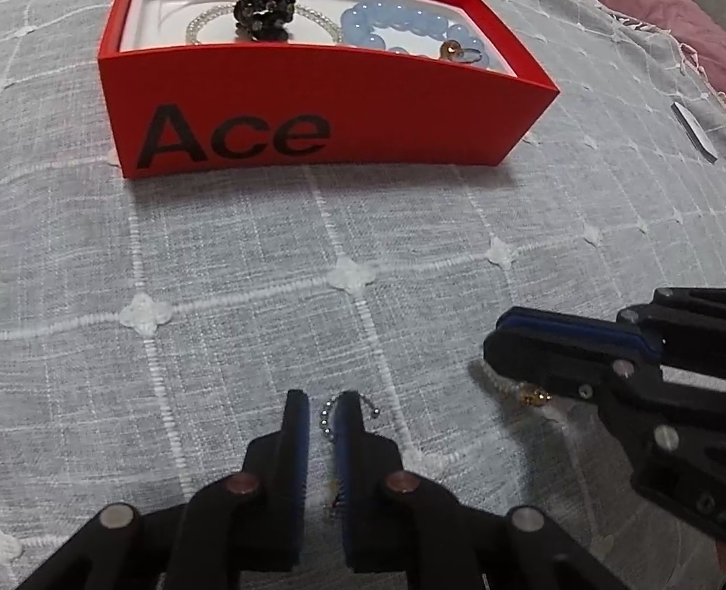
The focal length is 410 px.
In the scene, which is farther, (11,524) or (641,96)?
(641,96)

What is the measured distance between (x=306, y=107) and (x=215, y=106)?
0.031 meters

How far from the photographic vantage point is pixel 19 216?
0.112 metres

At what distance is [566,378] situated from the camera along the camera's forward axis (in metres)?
0.111

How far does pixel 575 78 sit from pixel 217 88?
333 mm

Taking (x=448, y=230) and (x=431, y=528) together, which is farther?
(x=448, y=230)

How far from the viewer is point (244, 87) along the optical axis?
0.112m

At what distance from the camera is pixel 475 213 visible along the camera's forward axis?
0.177 m

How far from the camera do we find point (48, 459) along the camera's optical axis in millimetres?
87

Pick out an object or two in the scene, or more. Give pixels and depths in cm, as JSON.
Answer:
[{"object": "red box", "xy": [327, 131], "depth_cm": 14.4}]

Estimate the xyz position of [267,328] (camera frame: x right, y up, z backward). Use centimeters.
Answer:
(-3.1, -1.1, -12.8)

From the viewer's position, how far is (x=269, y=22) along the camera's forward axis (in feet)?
0.422

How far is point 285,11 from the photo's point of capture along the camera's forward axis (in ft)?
0.421

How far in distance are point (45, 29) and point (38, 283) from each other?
0.603 feet

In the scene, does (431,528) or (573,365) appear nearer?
(431,528)

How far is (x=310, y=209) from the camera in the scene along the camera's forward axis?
151 millimetres

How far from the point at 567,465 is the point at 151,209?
0.190 metres

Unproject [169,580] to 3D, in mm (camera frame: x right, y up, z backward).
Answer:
(-30, -46, -48)
